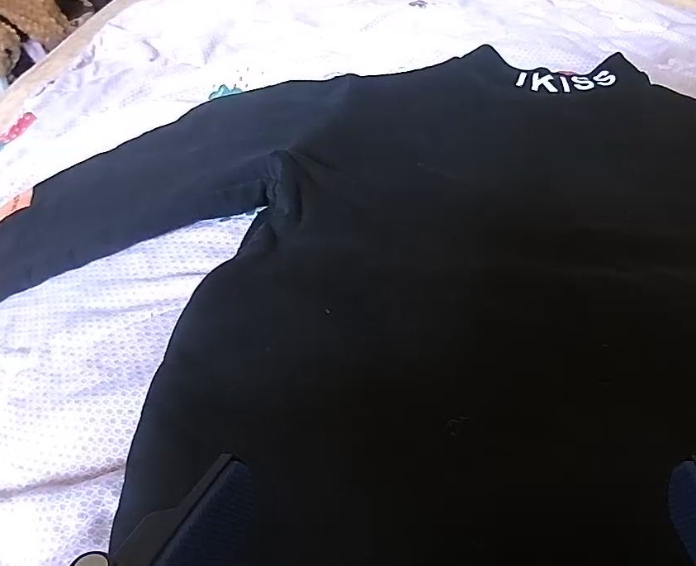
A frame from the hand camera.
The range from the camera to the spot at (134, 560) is 7.5 centimeters.
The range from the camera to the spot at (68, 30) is 143.9 centimeters.
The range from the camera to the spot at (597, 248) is 24.8 centimeters.
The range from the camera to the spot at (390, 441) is 18.3 centimeters.
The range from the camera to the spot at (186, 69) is 49.8 centimeters.
